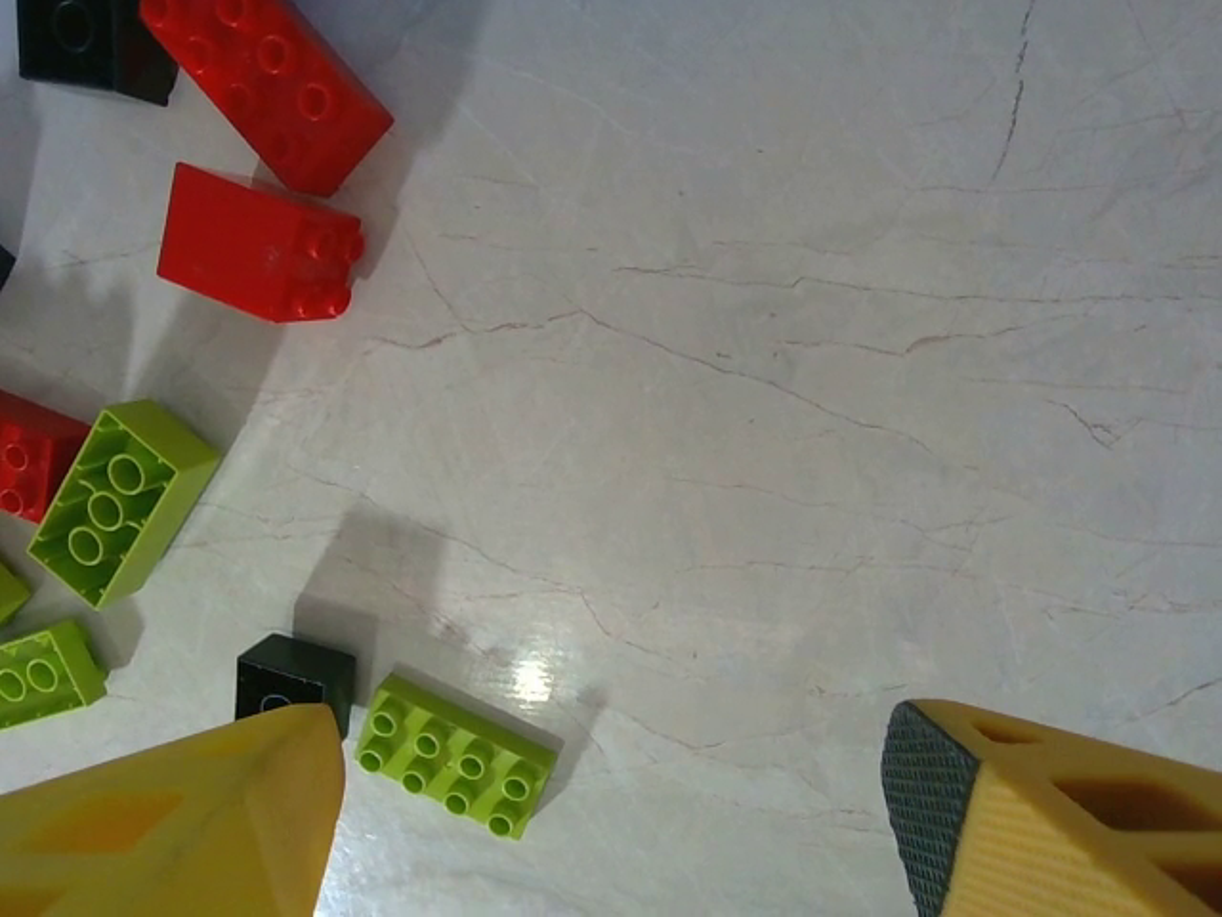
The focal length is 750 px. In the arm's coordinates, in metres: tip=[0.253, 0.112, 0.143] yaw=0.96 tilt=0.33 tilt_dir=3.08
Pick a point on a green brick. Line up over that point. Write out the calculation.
Green brick: at (138, 478)
Where the gripper would land: (689, 499)
Error right in the picture ≈ -0.177 m
Error up in the picture ≈ 0.004 m
Picture right, in the arm's axes = (cos(yaw), sin(yaw)) = (cos(0.96), sin(0.96)) = (0.574, 0.819)
Picture up, in the arm's axes = (-sin(yaw), cos(yaw)) = (-0.819, 0.574)
Move = error right × picture right + error up × picture up = -0.177 × (0.574, 0.819) + 0.004 × (-0.819, 0.574) = (-0.105, -0.143) m
New position = tip + move = (0.253, 0.112) + (-0.105, -0.143) = (0.148, -0.031) m
Length of the move = √((-0.105)² + (-0.143)²) = 0.177 m
Lined up to begin with (within 0.02 m)? 0.177 ≥ 0.02, so no
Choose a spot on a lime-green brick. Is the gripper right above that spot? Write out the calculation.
Lime-green brick: at (52, 677)
Where the gripper would land: (689, 499)
Error right in the picture ≈ -0.234 m
Error up in the picture ≈ -0.075 m
Picture right, in the arm's axes = (cos(yaw), sin(yaw)) = (cos(0.96), sin(0.96)) = (0.574, 0.819)
Picture up, in the arm's axes = (-sin(yaw), cos(yaw)) = (-0.819, 0.574)
Move = error right × picture right + error up × picture up = -0.234 × (0.574, 0.819) + (-0.075) × (-0.819, 0.574) = (-0.073, -0.235) m
New position = tip + move = (0.253, 0.112) + (-0.073, -0.235) = (0.180, -0.123) m
Length of the move = √((-0.073)² + (-0.235)²) = 0.246 m
Lined up (within 0.02 m)? 0.246 ≥ 0.02, so no
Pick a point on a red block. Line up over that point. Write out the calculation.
Red block: at (264, 253)
Where the gripper would land: (689, 499)
Error right in the picture ≈ -0.110 m
Error up in the picture ≈ 0.071 m
Picture right, in the arm's axes = (cos(yaw), sin(yaw)) = (cos(0.96), sin(0.96)) = (0.574, 0.819)
Picture up, in the arm's axes = (-sin(yaw), cos(yaw)) = (-0.819, 0.574)
Move = error right × picture right + error up × picture up = -0.110 × (0.574, 0.819) + 0.071 × (-0.819, 0.574) = (-0.121, -0.049) m
New position = tip + move = (0.253, 0.112) + (-0.121, -0.049) = (0.132, 0.063) m
Length of the move = √((-0.121)² + (-0.049)²) = 0.131 m
Lined up to begin with (within 0.02 m)? 0.131 ≥ 0.02, so no
